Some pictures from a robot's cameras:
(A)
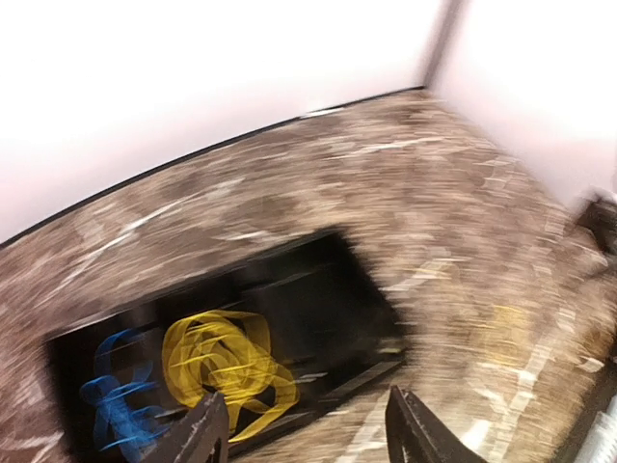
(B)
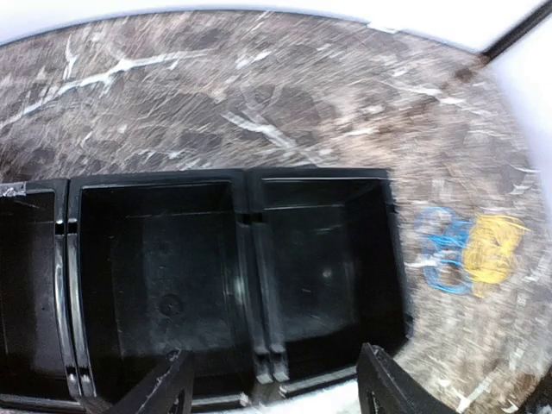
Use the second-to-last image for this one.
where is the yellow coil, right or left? left
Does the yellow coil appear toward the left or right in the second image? right
